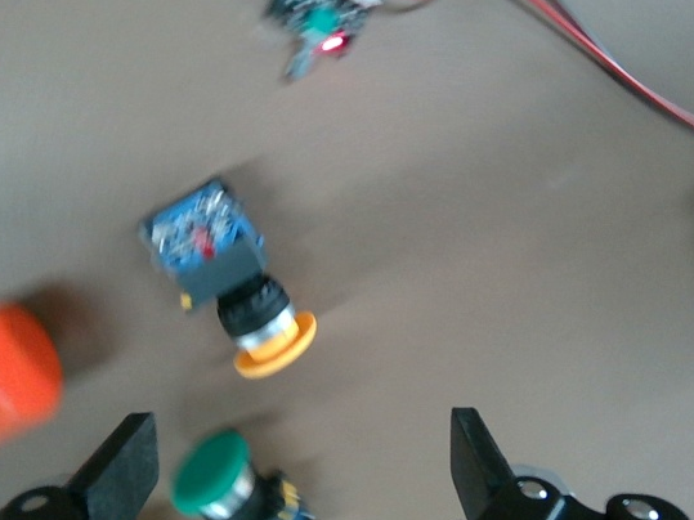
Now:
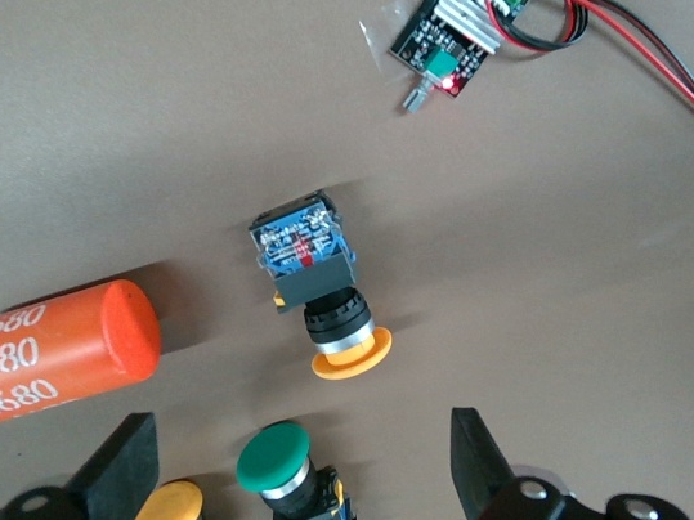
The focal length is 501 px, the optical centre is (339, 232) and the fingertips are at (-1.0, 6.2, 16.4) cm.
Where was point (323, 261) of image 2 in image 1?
[227, 249]
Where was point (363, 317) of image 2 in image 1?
[281, 303]
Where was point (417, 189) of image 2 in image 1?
[319, 160]
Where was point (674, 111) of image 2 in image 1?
[558, 48]
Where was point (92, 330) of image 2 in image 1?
out of view
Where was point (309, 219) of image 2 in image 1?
[204, 204]
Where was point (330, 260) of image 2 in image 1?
[234, 247]
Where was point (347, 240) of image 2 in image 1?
[251, 223]
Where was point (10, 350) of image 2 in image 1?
out of view
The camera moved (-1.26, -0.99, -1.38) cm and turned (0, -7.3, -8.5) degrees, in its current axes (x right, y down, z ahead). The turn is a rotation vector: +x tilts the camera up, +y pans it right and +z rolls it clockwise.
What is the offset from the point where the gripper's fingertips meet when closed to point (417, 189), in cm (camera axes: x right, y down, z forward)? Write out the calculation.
In image 1: (319, 160)
Lens distortion: small
With the camera's turn undone = (319, 160) rotated by (0, 7.3, 8.5) degrees = (394, 162)
Parallax in y = 162 - 189 = -27 px
Pixels from centre = 162 - 232 = -70 px
Depth = (focal length * move down - pixels from centre * move ahead) / parallax = (501 * (-0.99) - (-70) * (-1.38)) / (-27) = (-495.99 - 96.6) / (-27) = -592.59 / (-27) = 21.9 cm
Right of the camera = (x - centre x) * depth / focal length = (417 - 339) * 21.9 / 501 = 3.4 cm
Down from the camera = (y - centre y) * depth / focal length = (189 - 232) * 21.9 / 501 = -1.9 cm
From the fingertips = (right, down, depth) - fingertips = (3.4, -1.9, 21.9) - (-1.0, 6.2, 16.4) = (4.4, -8.1, 5.5) cm
If I closed now, would that point be between the fingertips? no
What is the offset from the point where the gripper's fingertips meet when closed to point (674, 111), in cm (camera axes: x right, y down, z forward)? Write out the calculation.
In image 1: (558, 48)
Lens distortion: small
With the camera's turn undone = (558, 48) rotated by (0, 7.3, 8.5) degrees = (666, 77)
Parallax in y = 77 - 111 = -34 px
Pixels from centre = 77 - 232 = -155 px
Depth = (focal length * move down - pixels from centre * move ahead) / parallax = (501 * (-0.99) - (-155) * (-1.38)) / (-34) = (-495.99 - 213.9) / (-34) = -709.89 / (-34) = 20.9 cm
Right of the camera ≈ 14.2 cm
Down from the camera ≈ -5.1 cm
From the fingertips = (right, down, depth) - fingertips = (14.2, -5.1, 20.9) - (-1.0, 6.2, 16.4) = (15.2, -11.3, 4.5) cm
If I closed now, would that point be between the fingertips? no
